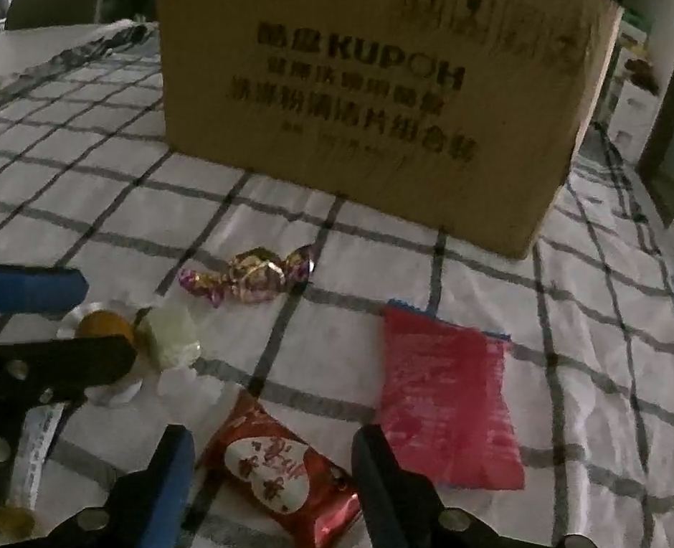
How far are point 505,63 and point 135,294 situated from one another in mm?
190

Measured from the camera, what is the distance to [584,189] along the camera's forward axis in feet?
1.10

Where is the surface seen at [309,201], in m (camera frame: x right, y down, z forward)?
(-0.015, -0.040, 0.244)

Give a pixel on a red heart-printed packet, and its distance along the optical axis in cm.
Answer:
[283,479], 10.9 cm

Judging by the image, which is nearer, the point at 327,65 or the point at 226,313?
the point at 226,313

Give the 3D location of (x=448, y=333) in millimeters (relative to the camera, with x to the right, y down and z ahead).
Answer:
(43, 22, 165)

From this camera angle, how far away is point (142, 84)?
1.231 ft

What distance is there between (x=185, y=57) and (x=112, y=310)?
149 mm

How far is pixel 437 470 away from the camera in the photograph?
5.00 inches

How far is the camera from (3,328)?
147 millimetres

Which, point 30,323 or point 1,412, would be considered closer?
point 1,412

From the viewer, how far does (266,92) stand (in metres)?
0.22

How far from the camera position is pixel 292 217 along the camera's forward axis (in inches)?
9.07

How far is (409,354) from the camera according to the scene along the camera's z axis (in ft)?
0.51

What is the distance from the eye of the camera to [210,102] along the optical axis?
9.24 inches

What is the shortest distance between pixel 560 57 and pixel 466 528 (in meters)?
0.18

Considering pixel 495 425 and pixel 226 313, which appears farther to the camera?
pixel 226 313

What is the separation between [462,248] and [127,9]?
197.8 cm
